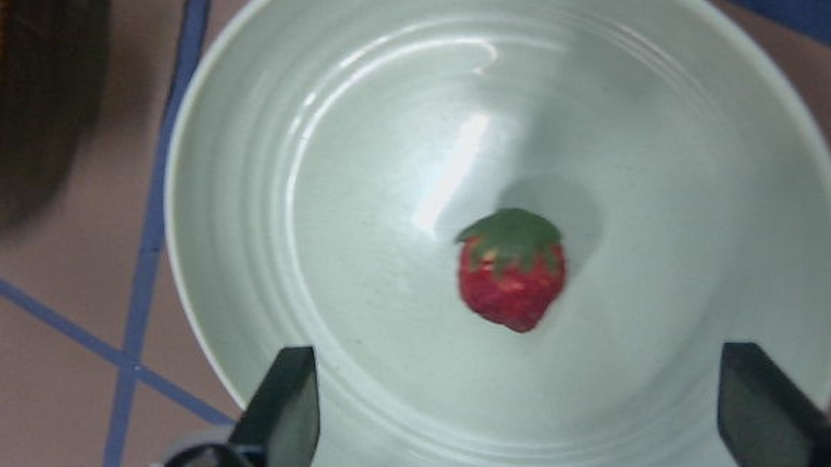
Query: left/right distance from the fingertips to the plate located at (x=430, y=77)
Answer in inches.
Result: left: 0.9
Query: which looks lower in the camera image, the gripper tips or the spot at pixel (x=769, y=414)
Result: the spot at pixel (x=769, y=414)
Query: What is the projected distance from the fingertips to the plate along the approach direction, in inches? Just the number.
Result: 1.6
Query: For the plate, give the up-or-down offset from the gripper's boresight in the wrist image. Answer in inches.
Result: up: 2.5
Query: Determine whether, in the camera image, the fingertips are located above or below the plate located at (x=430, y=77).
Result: below
